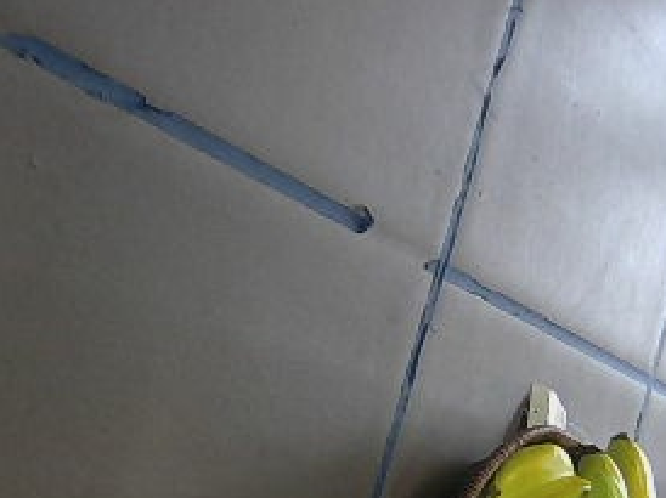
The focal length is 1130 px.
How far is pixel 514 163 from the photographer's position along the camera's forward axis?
75.3 centimetres

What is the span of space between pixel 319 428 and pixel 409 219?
134 millimetres

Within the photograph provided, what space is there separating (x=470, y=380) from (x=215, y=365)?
0.25m

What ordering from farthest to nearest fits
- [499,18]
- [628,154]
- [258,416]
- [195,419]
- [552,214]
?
[628,154] → [552,214] → [499,18] → [258,416] → [195,419]

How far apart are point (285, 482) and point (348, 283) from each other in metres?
0.11

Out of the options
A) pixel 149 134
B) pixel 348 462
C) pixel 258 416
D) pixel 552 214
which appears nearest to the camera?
pixel 149 134

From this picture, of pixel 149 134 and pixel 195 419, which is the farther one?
pixel 195 419

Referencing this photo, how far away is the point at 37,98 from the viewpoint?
0.44 m

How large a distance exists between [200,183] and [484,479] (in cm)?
29.2

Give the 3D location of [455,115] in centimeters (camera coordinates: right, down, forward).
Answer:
(7.4, -8.1, 68.6)

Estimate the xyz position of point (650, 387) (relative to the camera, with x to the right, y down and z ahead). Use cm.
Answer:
(28.7, 12.5, 101.4)

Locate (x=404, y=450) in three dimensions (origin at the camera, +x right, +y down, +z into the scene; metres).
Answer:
(0.044, 0.125, 0.694)

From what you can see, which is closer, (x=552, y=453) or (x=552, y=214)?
(x=552, y=453)

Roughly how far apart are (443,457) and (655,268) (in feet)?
1.12

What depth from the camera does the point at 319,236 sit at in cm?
59.6

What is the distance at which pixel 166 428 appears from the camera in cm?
52.3

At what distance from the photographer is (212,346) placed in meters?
0.54

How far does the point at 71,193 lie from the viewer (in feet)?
1.51

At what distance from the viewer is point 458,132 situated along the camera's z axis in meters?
0.69

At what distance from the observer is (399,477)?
0.69 metres

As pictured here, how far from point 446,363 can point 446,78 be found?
0.588 ft

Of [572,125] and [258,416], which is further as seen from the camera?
[572,125]

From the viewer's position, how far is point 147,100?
1.598ft
